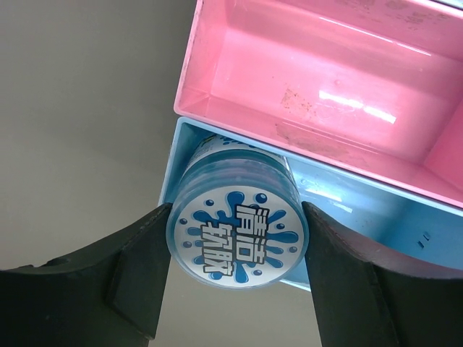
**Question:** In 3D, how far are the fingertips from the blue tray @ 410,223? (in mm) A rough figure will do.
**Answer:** 131 mm.

